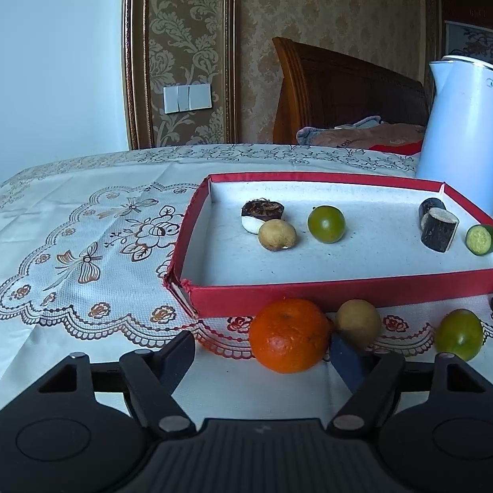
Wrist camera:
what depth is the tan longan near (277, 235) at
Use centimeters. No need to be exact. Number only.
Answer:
24
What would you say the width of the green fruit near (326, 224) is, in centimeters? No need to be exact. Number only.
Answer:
3
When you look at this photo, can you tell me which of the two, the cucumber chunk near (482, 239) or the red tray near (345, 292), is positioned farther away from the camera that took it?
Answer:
cucumber chunk
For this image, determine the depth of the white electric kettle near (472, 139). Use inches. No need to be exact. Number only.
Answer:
12
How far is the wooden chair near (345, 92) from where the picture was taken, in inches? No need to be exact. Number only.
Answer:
50
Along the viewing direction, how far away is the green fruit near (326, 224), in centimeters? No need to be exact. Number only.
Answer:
26
